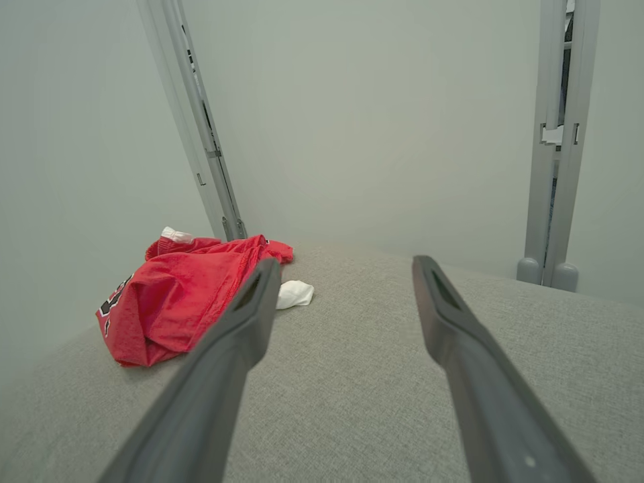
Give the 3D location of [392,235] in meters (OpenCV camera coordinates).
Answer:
(0.187, -0.017, 0.865)

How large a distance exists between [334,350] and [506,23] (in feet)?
1.97

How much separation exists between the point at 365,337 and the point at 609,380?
0.20 metres

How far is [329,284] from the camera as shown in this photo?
1.455 ft

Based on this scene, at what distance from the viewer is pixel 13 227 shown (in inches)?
27.41

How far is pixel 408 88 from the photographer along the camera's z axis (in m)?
0.69

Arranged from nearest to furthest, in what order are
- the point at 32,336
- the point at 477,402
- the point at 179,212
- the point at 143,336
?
the point at 477,402, the point at 143,336, the point at 32,336, the point at 179,212

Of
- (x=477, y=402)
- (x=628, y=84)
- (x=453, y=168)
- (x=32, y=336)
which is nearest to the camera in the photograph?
(x=477, y=402)

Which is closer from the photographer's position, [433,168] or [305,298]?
[305,298]

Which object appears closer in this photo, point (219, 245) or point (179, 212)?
point (219, 245)

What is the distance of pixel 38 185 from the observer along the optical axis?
713 millimetres

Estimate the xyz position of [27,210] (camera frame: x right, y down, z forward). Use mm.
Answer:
(-625, -65, 708)

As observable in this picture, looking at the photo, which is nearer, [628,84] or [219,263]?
[219,263]

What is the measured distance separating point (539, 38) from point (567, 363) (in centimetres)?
52.3

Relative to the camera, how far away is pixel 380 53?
2.298 feet

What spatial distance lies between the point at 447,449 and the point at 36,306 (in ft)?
2.95

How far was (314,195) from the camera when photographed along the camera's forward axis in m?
1.00

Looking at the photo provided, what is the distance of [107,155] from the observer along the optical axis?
2.607 ft

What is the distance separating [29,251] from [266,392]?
0.73 m

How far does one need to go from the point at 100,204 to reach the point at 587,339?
0.94m

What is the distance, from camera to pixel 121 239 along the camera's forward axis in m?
0.85

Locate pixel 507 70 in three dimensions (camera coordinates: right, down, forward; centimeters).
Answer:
(32.6, -30.2, 56.2)

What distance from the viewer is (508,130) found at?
0.60 meters
